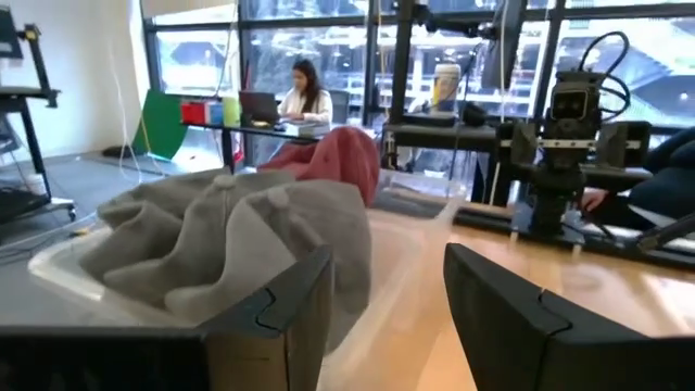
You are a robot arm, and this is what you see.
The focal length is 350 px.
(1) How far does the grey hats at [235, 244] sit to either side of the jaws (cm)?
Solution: left by 7
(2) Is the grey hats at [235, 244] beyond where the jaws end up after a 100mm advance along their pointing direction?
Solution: no
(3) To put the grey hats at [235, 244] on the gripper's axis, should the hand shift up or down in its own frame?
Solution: down
